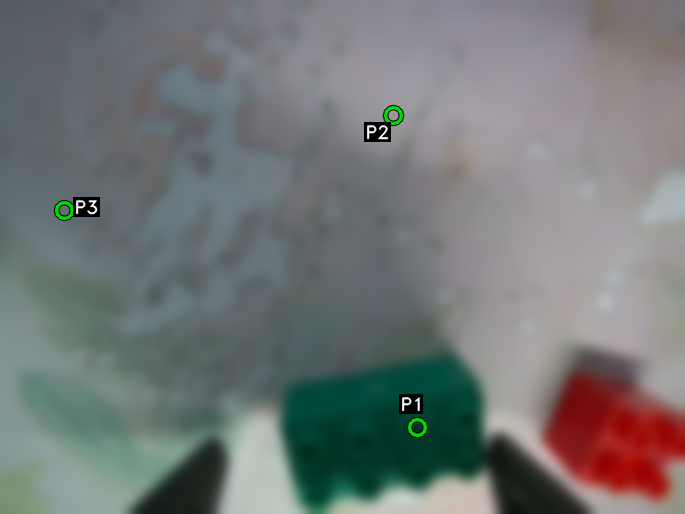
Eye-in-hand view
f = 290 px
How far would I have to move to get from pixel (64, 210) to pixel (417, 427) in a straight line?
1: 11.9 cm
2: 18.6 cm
1
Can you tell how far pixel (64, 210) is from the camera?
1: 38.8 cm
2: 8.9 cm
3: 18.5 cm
2
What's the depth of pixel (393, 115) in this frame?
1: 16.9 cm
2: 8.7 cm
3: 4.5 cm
2
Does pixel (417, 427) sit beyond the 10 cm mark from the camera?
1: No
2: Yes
1
